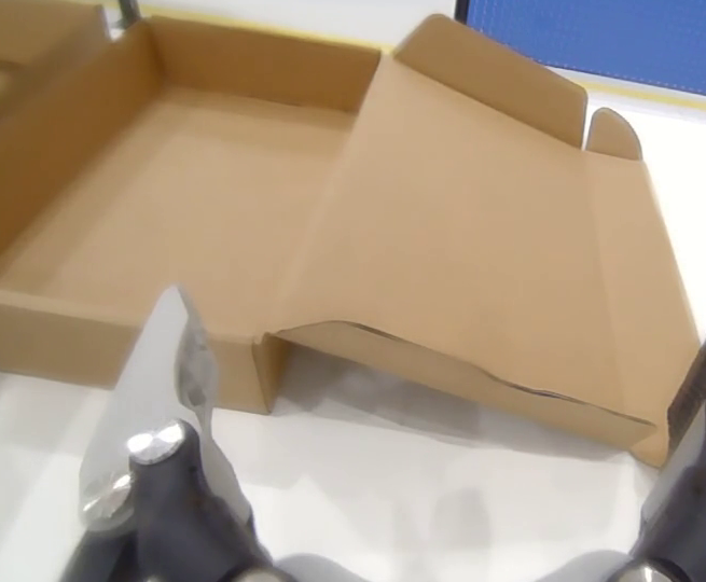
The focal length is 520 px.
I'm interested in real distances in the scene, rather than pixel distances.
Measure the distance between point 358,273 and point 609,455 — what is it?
0.176m

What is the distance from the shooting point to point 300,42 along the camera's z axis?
0.467m

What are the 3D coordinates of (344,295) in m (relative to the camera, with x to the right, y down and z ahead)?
(-0.005, 0.003, 0.275)

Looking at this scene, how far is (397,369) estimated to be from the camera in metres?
0.245

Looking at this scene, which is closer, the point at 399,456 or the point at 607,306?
the point at 399,456

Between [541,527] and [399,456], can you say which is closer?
[541,527]

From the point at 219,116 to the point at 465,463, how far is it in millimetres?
377

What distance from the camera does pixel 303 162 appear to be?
45.1 cm

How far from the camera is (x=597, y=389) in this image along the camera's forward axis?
0.289m

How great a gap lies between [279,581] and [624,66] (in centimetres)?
259.7

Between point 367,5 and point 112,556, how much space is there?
2.481 metres

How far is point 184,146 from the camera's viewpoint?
1.522 ft

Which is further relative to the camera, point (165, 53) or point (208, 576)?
point (165, 53)

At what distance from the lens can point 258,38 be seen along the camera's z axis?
473mm

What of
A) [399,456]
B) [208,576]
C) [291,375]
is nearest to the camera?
[208,576]

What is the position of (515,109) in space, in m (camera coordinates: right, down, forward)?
(0.145, -0.167, 0.451)

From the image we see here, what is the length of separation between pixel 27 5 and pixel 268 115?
229 mm

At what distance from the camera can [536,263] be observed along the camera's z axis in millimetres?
337

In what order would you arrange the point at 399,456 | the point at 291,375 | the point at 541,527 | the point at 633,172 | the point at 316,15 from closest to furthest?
the point at 541,527 → the point at 399,456 → the point at 291,375 → the point at 633,172 → the point at 316,15

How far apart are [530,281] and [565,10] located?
2.173 m

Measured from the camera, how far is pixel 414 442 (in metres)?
0.287

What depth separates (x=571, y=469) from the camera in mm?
272

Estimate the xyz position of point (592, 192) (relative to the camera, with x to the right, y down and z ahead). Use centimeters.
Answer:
(20.5, -8.5, 41.9)
